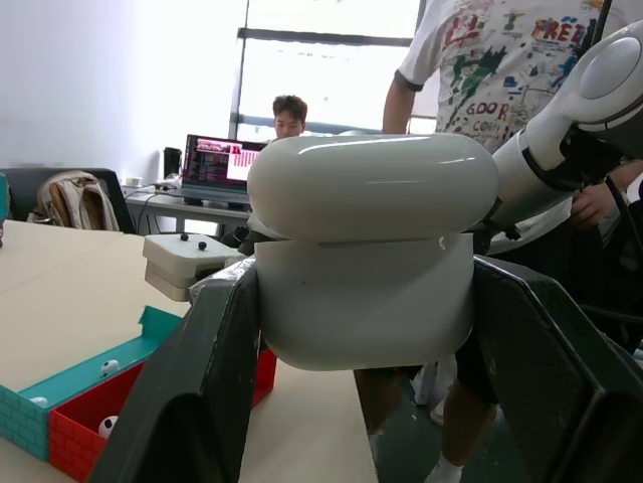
which farther point x=302, y=332 vs the person at x=501, y=60	The person at x=501, y=60.
point x=566, y=63 camera depth	0.75 m.
nearest to cam (point x=561, y=43|point x=260, y=212)	Point x=260, y=212.
point x=603, y=99 rearward offset from point x=358, y=307	0.14 m.
distance from camera to point x=319, y=226	0.08 m.
